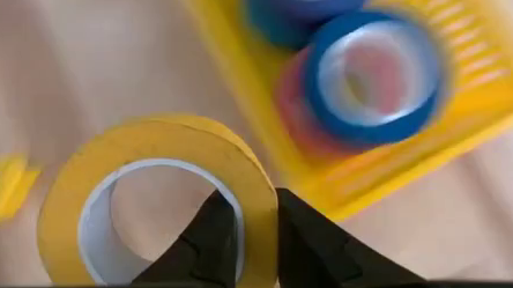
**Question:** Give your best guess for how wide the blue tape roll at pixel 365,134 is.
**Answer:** Looks like 6.0cm.

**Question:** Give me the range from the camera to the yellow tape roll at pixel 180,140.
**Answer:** I'd estimate 9.1cm.

